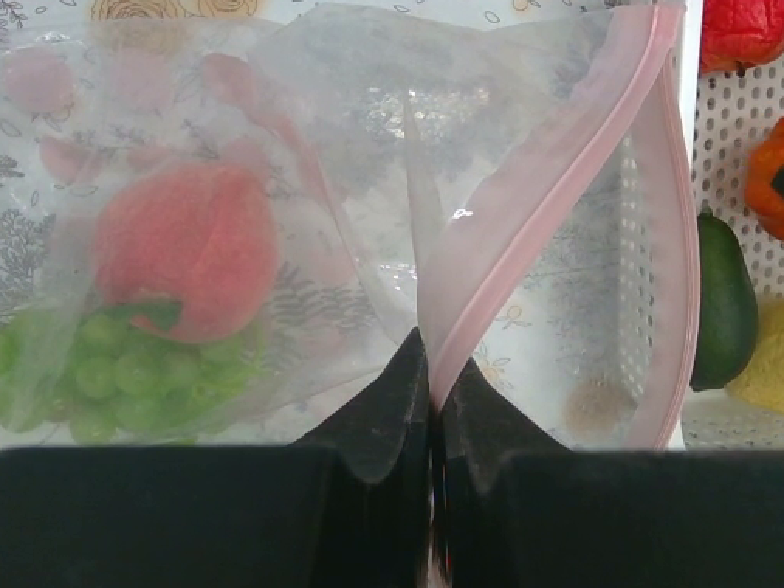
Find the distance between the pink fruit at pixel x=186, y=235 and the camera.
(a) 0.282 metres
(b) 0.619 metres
(a) 0.282 metres
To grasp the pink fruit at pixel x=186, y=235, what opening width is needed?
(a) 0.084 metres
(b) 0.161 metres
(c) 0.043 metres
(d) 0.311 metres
(a) 0.084 metres
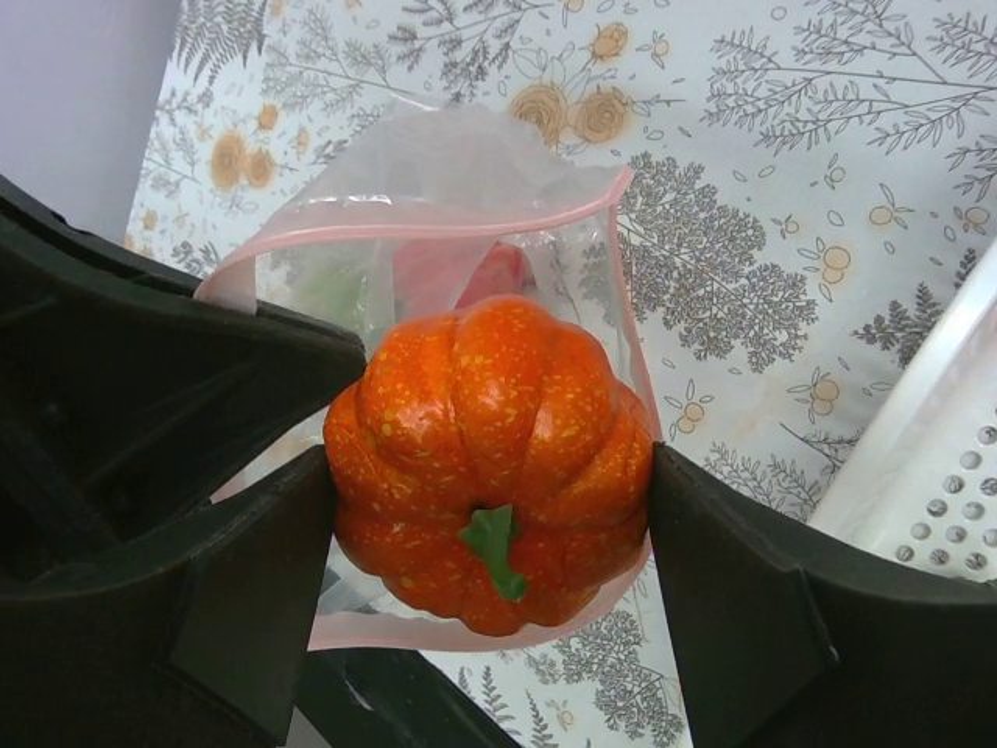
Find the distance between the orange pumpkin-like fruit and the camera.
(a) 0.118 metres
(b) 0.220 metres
(a) 0.118 metres
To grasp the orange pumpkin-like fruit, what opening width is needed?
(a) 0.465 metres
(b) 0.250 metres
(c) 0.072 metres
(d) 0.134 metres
(c) 0.072 metres
